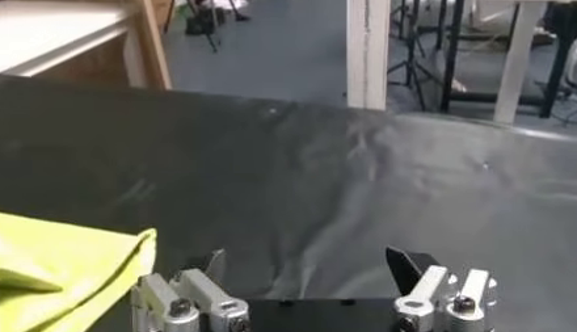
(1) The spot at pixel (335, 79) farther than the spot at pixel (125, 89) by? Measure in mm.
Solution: 2085
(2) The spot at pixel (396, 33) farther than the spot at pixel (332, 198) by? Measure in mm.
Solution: 3194
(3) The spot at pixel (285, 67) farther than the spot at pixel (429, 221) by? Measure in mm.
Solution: 2601
